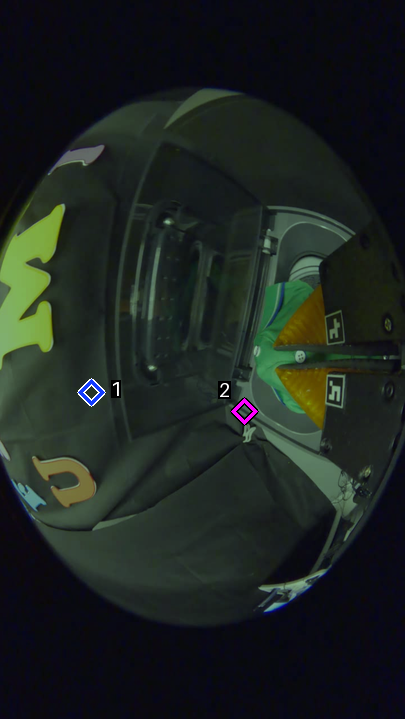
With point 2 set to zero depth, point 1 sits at 0.08m.
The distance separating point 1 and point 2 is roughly 0.44m.
